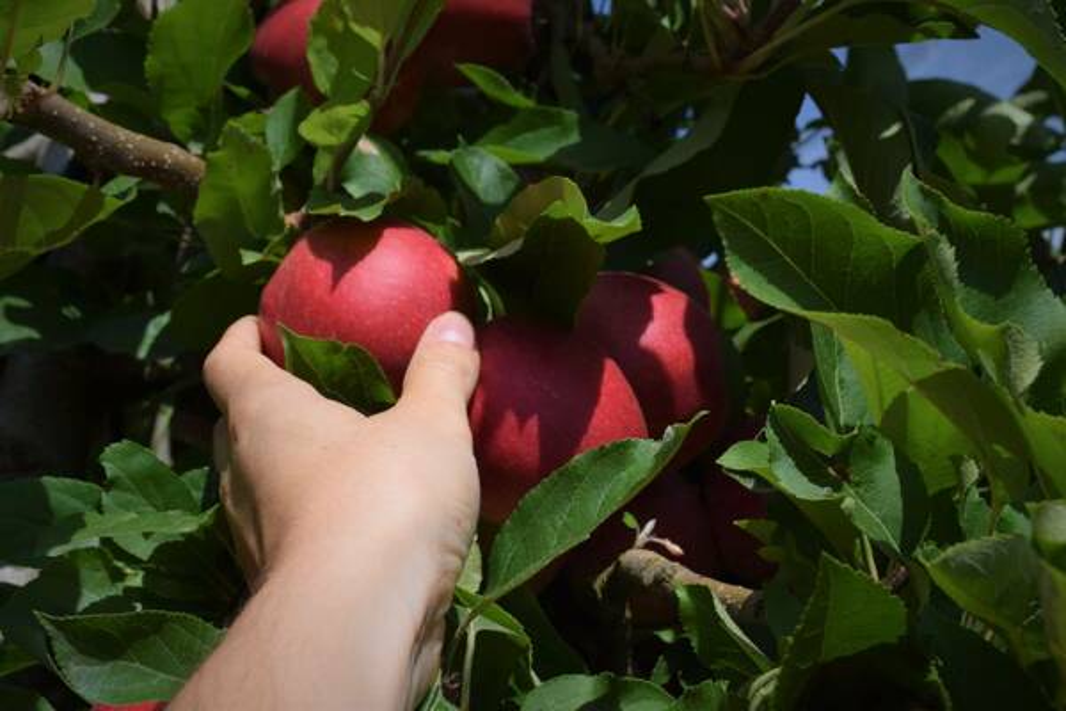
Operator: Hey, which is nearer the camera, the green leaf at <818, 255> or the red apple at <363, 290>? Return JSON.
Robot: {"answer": "green leaf"}
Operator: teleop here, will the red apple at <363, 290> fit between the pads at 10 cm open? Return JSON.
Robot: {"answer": true}
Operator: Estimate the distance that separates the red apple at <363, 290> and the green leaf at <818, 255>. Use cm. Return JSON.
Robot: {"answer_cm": 18.8}
